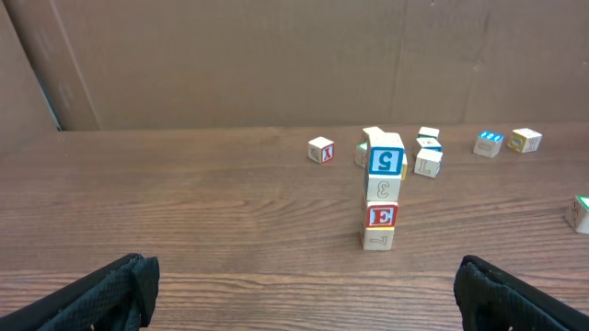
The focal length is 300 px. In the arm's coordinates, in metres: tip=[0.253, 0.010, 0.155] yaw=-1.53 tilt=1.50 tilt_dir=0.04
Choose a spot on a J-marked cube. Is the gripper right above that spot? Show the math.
J-marked cube: pixel (319, 145)
Where the gripper would land: below the picture
Gap right in the picture: about 0.036 m
Gap up in the picture: about 0.360 m
Picture right, in the arm's axes = (cos(yaw), sin(yaw)) = (cos(-1.53), sin(-1.53)) = (0.041, -0.999)
Picture up, in the arm's axes = (-sin(yaw), cos(yaw)) = (0.999, 0.041)
Move = gap right * picture right + gap up * picture up = 0.036 * (0.041, -0.999) + 0.360 * (0.999, 0.041) = (0.361, -0.021) m
Target = tip + move = (0.253, 0.010) + (0.361, -0.021) = (0.614, -0.011) m
Distance to move = sqrt(0.361^2 + (-0.021)^2) = 0.362 m
Lined up (within 0.02 m)? 0.362 >= 0.02, so no
